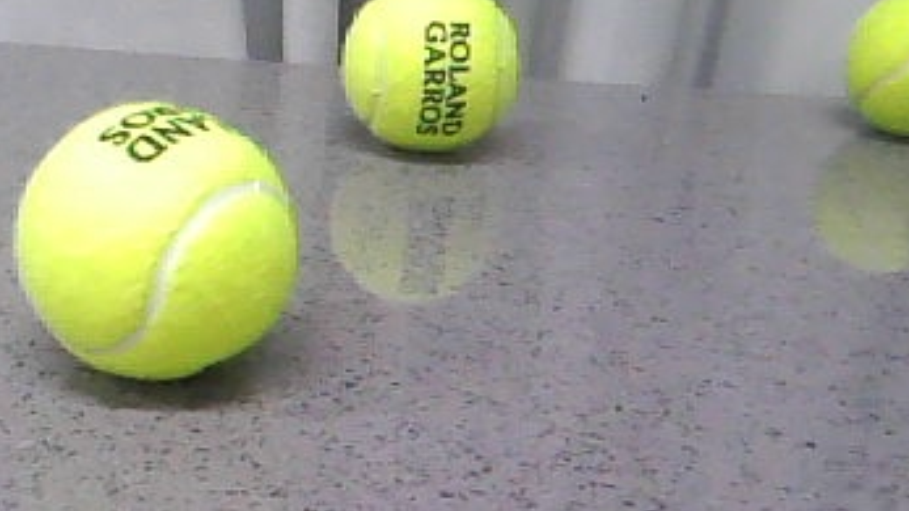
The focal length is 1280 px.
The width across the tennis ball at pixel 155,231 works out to 66 millimeters.
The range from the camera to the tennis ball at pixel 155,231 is 285 millimeters.
